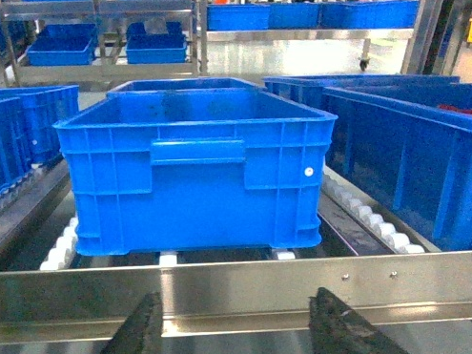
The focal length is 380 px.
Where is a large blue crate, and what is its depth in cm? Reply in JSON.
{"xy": [216, 168], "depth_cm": 43.2}
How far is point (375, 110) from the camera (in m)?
0.62
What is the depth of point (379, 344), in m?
0.08
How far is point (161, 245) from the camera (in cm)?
47.7
